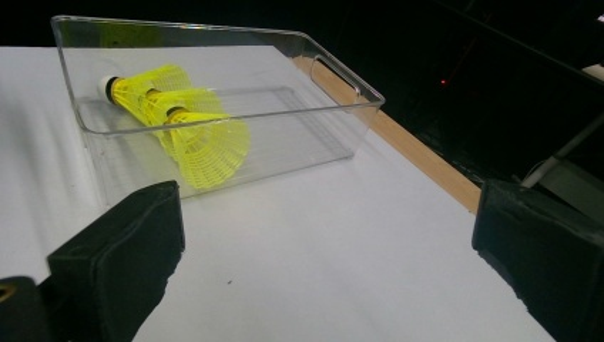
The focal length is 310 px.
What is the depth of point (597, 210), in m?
1.289
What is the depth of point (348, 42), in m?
1.361
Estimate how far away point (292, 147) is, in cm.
27.8
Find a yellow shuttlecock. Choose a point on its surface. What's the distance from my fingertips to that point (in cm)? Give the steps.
Where the fingertips would meet: at (325, 189), depth ~ 11.2 cm
Yellow shuttlecock: at (207, 146), depth ~ 21.9 cm
Ahead = object depth - fingertip depth = 21.9 - 11.2 = 10.7 cm
Right of the fingertips ~ -7.5 cm
Down from the fingertips ~ -2.4 cm
Total distance = sqrt(ahead**2 + right**2 + down**2) = sqrt(10.7**2 + (-7.5)**2 + (-2.4)**2) = 13.3 cm
